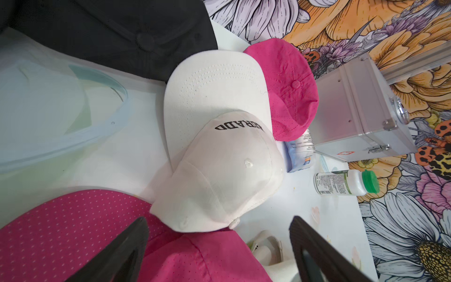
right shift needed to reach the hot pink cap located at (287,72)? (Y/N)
Y
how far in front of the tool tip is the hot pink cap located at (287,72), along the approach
About 0.285 m
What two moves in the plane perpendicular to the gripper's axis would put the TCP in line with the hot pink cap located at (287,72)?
0.138 m right, then 0.052 m up
